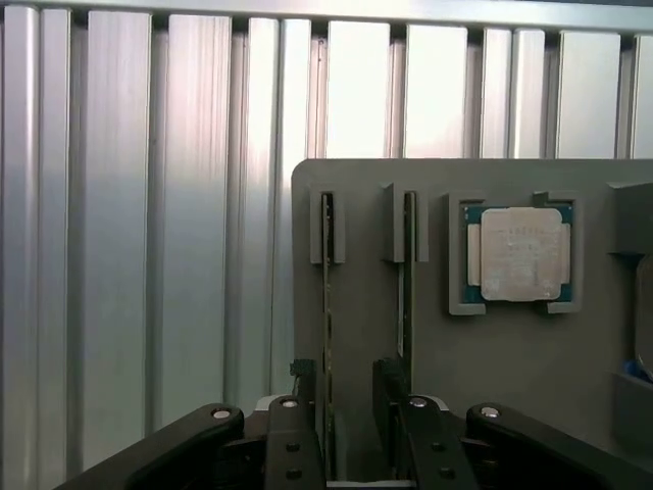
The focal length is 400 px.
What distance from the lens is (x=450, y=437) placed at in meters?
0.089

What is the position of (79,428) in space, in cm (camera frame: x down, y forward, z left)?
(9.2, 20.5, 12.7)

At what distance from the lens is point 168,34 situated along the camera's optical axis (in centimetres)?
20.1

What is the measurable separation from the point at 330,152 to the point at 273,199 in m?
0.037

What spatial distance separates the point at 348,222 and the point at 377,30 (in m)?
0.100

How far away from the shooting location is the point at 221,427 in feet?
0.308

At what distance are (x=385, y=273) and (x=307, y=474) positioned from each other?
0.128 m

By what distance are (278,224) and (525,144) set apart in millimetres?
134

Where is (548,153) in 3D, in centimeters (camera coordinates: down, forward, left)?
(-5.0, 20.7, -11.6)

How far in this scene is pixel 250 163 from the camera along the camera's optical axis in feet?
0.668

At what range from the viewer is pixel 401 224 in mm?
177

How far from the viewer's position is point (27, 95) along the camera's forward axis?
200 mm

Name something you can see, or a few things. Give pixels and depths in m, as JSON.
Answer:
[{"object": "processor chip", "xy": [521, 255], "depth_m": 0.185}, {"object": "grey holder", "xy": [367, 255], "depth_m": 0.195}, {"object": "ram", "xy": [327, 296], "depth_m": 0.180}]

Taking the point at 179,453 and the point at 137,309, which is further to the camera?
the point at 137,309

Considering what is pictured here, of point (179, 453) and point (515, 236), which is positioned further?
point (515, 236)

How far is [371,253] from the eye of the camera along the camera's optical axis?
0.195m

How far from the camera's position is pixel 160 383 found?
0.671 ft

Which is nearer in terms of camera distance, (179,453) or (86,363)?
(179,453)
